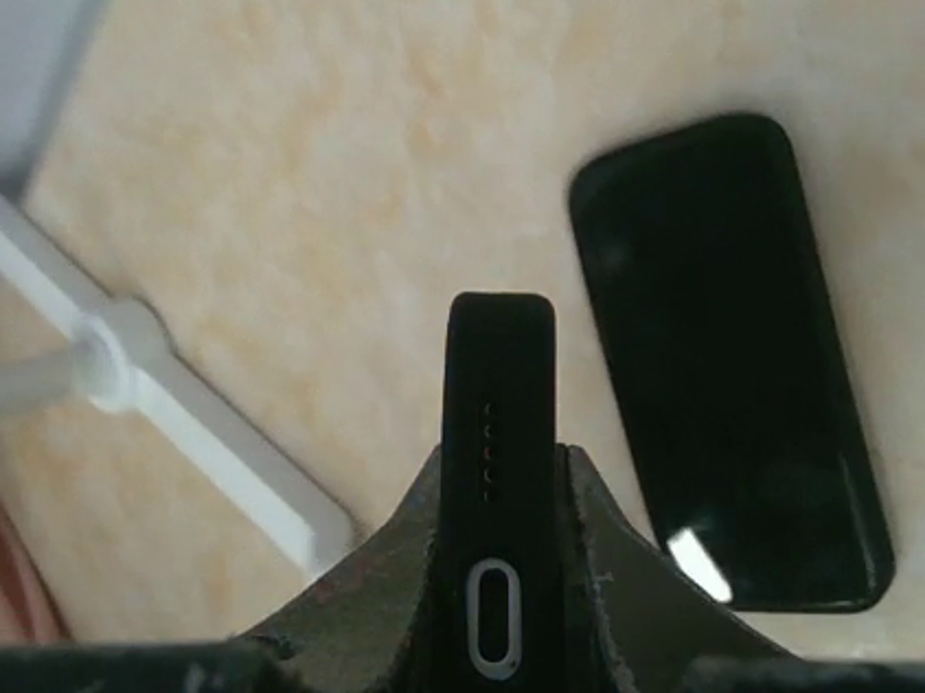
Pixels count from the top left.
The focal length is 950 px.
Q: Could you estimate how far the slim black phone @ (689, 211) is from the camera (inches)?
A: The depth is 10.9 inches.
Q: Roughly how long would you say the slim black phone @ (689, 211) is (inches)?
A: My estimate is 5.9 inches.
